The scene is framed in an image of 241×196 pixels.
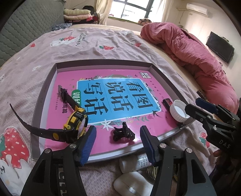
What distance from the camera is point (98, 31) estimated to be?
0.56 m

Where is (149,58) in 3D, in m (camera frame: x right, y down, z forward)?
(0.153, -0.225, 0.411)

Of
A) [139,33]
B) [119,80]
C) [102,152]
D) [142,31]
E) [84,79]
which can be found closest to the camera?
[102,152]

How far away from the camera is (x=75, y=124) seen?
3.62 inches

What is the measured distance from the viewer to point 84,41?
1.234ft

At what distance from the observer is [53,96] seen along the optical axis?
0.16 m

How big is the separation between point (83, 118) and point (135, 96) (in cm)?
13.2

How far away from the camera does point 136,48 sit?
456 mm

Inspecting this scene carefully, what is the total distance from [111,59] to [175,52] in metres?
0.64

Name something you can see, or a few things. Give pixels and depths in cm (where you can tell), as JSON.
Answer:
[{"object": "white case", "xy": [132, 183]}, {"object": "grey tray", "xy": [105, 62], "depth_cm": 24.1}, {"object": "white bottle", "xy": [132, 163], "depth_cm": 10.5}, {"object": "black hair clip", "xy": [123, 133], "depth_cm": 12.4}, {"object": "pink book", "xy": [150, 120], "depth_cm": 16.7}]

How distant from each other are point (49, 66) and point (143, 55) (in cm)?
43.5

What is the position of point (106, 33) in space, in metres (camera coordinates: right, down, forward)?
(-0.091, -0.511, 0.539)

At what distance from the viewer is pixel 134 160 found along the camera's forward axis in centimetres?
10.8

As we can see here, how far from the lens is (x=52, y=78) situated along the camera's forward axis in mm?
171

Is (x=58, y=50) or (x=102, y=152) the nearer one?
(x=102, y=152)

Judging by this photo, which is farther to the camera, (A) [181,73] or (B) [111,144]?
(A) [181,73]

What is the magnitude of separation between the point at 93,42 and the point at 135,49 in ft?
0.76

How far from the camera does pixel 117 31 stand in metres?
0.69
